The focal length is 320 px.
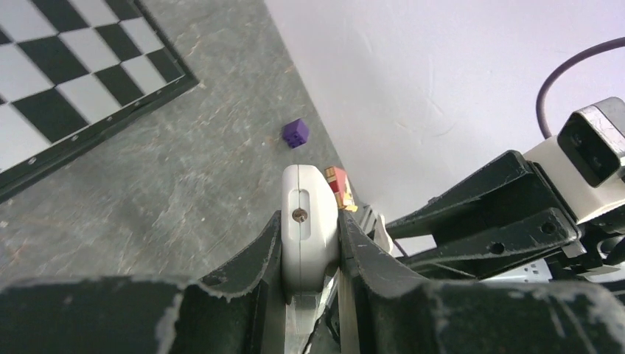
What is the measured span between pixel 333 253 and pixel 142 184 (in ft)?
0.858

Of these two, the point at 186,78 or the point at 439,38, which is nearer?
the point at 186,78

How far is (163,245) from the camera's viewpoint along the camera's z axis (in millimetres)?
301

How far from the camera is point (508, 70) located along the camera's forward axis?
2.097 ft

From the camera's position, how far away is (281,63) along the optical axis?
672 mm

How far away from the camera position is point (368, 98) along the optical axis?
74.4cm

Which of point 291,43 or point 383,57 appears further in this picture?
point 291,43

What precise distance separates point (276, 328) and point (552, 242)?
19.2cm

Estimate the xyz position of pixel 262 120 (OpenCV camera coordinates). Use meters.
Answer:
(-0.091, -0.096, 0.532)

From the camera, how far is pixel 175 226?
0.319m

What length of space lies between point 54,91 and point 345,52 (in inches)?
23.29

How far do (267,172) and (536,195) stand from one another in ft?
1.168

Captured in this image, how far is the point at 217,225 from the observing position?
14.50 inches

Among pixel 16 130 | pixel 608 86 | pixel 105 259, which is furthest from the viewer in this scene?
pixel 608 86

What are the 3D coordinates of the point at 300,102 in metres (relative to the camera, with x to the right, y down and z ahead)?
(-0.037, -0.161, 0.684)

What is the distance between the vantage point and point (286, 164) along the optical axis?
1.796ft

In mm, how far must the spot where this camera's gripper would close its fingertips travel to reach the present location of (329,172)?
527

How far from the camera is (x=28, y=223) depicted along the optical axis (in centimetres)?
22.0

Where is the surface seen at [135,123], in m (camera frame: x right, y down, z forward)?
(-0.183, -0.055, 0.319)

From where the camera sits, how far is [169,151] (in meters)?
0.345

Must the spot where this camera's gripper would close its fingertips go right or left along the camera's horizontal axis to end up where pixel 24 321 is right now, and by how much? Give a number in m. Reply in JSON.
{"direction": "left", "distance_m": 0.027}

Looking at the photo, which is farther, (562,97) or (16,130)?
(562,97)

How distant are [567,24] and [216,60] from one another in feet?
2.080

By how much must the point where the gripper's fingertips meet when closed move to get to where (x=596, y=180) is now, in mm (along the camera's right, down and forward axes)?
(180, -17, 52)

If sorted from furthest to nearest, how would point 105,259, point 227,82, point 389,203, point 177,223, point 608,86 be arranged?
point 389,203, point 608,86, point 227,82, point 177,223, point 105,259

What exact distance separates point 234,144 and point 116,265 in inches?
8.82

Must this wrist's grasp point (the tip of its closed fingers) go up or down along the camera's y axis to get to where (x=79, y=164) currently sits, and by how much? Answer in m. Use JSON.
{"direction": "up", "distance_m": 0.029}
